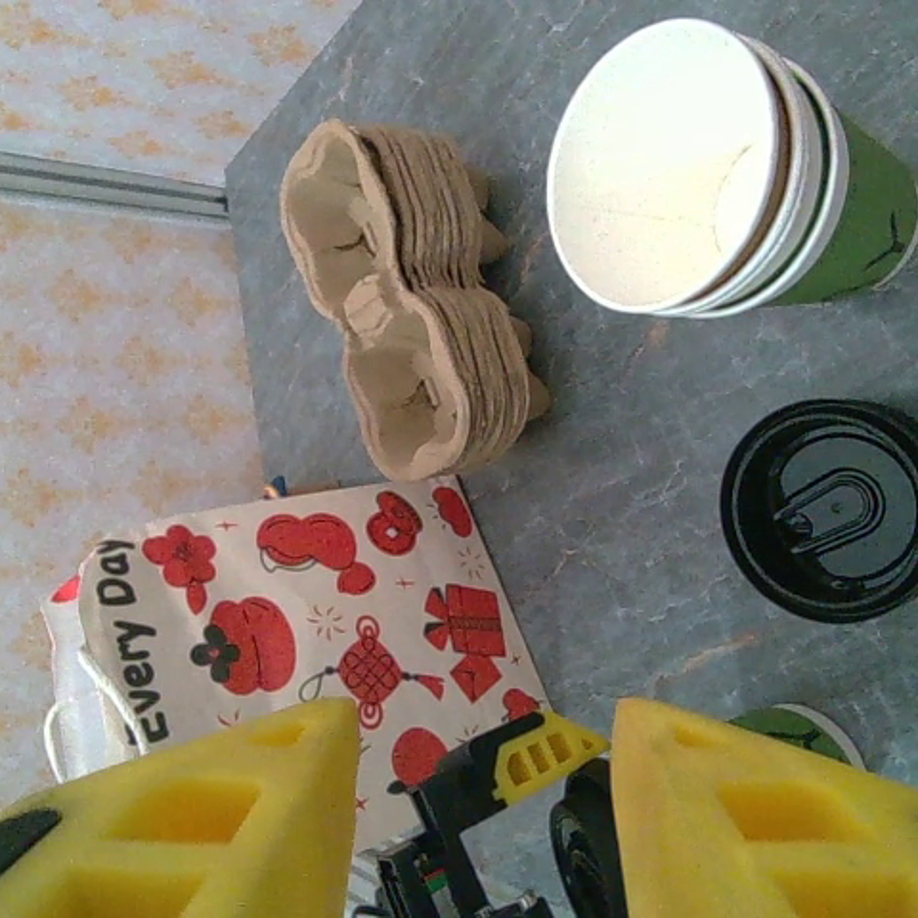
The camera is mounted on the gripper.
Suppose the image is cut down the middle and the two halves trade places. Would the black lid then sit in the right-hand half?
no
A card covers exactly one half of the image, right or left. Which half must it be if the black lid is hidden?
right
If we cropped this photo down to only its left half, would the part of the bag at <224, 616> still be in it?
yes
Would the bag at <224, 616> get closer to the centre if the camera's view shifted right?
no
